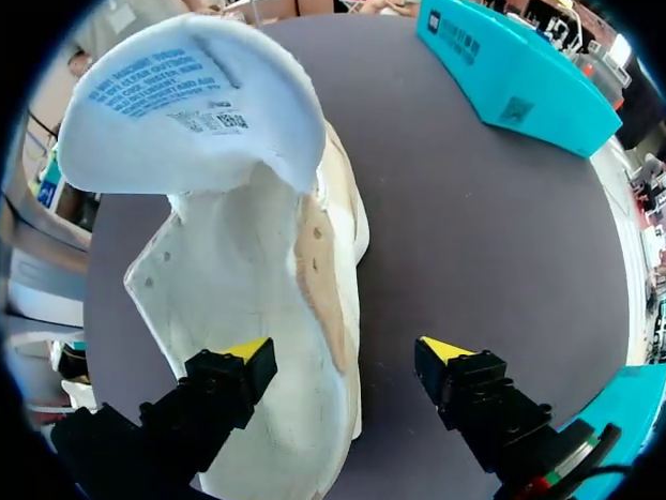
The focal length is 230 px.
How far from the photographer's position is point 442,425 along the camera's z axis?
0.421 ft

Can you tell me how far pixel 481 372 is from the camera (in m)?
0.060

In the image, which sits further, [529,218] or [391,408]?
[529,218]

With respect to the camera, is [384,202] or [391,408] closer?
[391,408]

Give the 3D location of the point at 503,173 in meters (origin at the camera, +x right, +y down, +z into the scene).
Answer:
(0.189, -0.088, 0.189)

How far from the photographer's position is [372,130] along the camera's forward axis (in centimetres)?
21.4

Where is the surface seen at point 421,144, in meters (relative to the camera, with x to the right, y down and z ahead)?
(0.091, -0.112, 0.205)

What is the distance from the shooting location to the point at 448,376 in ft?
0.223

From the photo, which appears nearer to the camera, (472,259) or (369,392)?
(369,392)

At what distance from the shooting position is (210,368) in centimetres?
6.7

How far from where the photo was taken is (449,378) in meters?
0.067

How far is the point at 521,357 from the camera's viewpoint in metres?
0.135

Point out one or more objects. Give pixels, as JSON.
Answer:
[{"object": "tongue", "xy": [194, 96]}]

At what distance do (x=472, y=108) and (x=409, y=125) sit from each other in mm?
122

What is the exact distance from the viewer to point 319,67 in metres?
0.265

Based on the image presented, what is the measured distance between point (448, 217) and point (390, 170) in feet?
0.225

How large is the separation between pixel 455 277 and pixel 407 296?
0.045 metres

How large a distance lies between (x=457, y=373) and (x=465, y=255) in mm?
131
